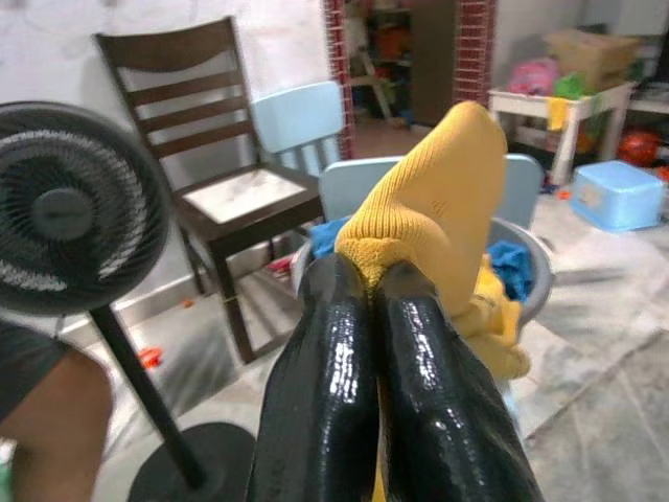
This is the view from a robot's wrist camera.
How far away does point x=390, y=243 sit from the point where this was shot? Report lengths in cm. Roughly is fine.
10
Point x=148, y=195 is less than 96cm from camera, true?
Yep
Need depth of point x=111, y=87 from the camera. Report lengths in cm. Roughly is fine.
116
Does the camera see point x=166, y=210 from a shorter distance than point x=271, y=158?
Yep
